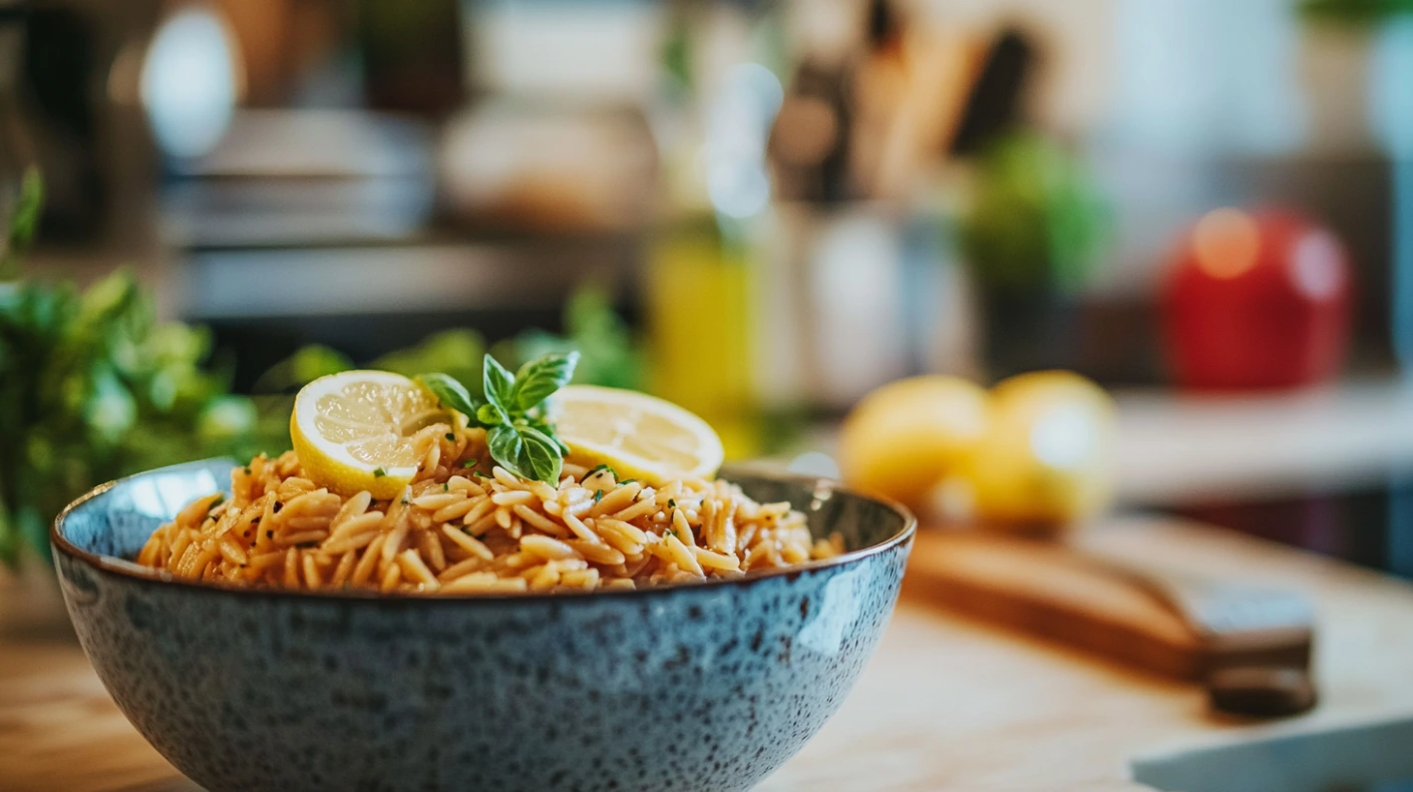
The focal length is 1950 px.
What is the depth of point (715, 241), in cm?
86.7
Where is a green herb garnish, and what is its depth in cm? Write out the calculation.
Location: (514, 412)
Edge pixels: (422, 374), (563, 459)
Size in the image = √((563 − 422)² + (459 − 374)²) = 165 px
Actual size ≈ 3.7 cm
Depth = focal length × actual size ÷ size in the image = 1950 × 3.7 ÷ 165 = 43.7 cm
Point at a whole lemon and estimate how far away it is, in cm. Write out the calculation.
Location: (1044, 450)
Edge pixels: (1001, 521), (1088, 380)
Size in the image = √((1088 − 1001)² + (521 − 380)²) = 166 px
Actual size ≈ 5.8 cm
Depth = focal length × actual size ÷ size in the image = 1950 × 5.8 ÷ 166 = 68.1 cm
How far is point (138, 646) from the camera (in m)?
0.384
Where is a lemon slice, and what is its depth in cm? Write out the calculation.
Location: (635, 435)
Edge pixels: (552, 410), (721, 459)
Size in the image = √((721 − 552)² + (459 − 410)²) = 176 px
Actual size ≈ 4.3 cm
Depth = focal length × actual size ÷ size in the image = 1950 × 4.3 ÷ 176 = 47.6 cm
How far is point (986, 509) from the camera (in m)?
0.689
